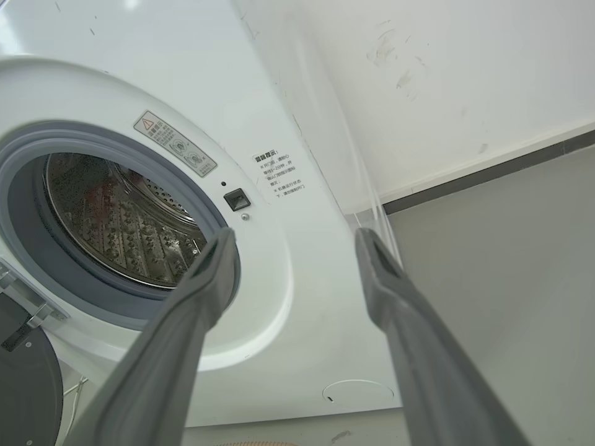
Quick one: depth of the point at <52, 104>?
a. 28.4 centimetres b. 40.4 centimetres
a

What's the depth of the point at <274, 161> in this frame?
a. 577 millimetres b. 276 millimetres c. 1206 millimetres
b

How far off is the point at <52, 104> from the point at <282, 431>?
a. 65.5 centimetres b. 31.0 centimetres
a

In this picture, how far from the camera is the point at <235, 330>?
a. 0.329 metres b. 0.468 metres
b

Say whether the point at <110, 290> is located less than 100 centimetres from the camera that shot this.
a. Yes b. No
a

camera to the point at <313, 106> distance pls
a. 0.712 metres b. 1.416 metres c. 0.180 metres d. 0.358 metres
d

